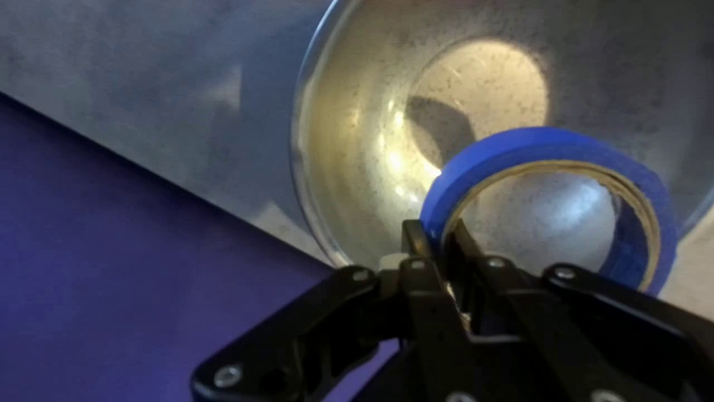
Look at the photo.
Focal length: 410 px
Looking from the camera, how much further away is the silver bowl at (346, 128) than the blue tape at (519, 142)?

8.5 centimetres

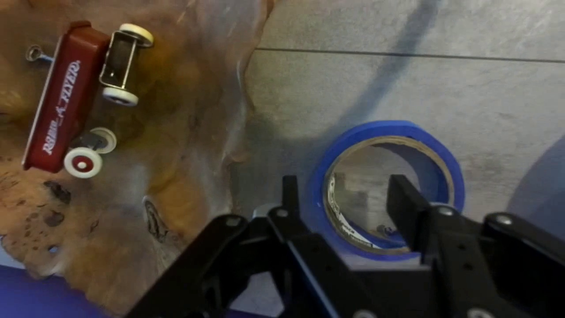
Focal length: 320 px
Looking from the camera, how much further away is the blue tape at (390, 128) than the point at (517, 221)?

9.5 centimetres

